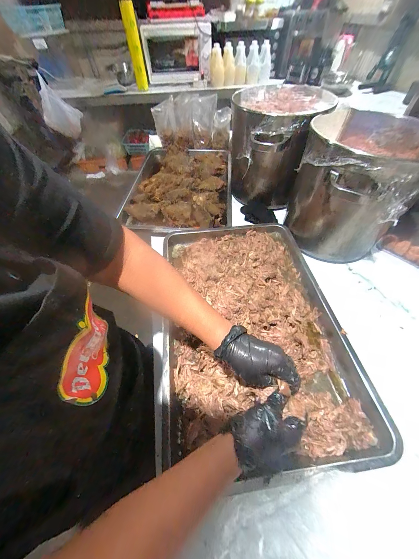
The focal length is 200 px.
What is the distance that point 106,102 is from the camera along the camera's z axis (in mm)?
2015

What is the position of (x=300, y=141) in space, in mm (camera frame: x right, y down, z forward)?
(236, -356, 526)

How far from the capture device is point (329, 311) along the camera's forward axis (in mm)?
477

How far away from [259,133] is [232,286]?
1.444 ft

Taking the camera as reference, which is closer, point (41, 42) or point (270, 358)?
point (270, 358)

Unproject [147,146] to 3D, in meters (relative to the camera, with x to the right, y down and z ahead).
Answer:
(-0.673, -1.445, 2.214)

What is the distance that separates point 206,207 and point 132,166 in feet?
6.807

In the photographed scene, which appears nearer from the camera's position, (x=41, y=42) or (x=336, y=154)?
(x=336, y=154)

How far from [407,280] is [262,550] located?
677mm

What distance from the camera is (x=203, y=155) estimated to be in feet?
3.062

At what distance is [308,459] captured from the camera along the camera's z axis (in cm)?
34.4

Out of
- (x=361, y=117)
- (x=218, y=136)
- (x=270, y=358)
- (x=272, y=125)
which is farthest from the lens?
(x=218, y=136)

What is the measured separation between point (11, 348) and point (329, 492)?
530 millimetres

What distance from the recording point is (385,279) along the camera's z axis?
0.575 m

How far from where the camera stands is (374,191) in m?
0.411

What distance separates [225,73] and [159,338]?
2.479m

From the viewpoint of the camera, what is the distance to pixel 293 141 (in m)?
0.533

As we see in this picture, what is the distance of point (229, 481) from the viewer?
0.231 metres

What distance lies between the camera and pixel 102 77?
193.7 cm

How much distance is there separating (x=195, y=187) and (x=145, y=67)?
5.506ft

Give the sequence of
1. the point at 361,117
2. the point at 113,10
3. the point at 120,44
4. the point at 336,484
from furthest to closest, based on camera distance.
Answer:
1. the point at 120,44
2. the point at 113,10
3. the point at 361,117
4. the point at 336,484

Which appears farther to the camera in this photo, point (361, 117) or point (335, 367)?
point (361, 117)

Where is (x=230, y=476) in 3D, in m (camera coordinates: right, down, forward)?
(0.024, 0.228, 0.236)
